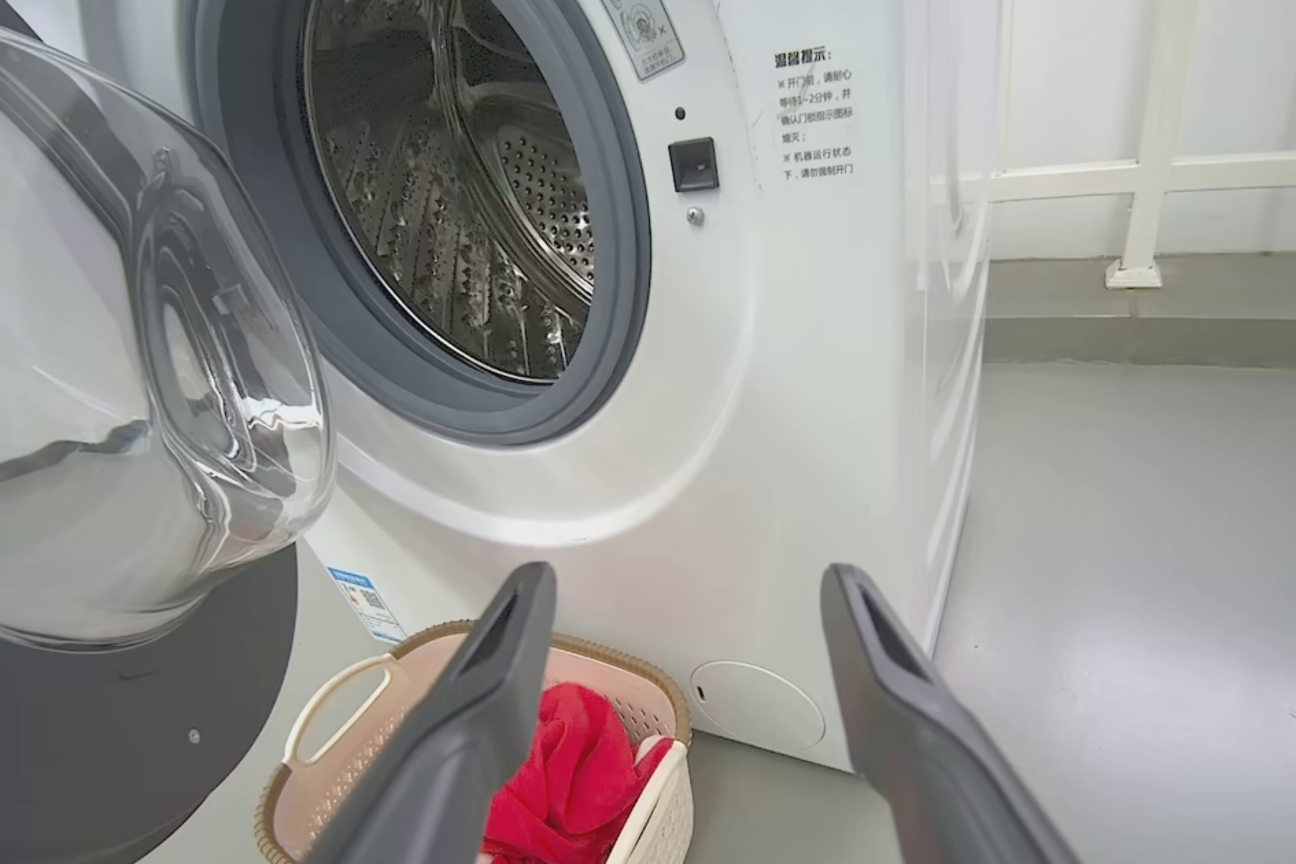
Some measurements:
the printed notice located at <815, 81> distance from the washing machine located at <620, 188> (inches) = 4.5
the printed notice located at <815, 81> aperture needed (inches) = 1.2
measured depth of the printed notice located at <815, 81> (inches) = 10.2
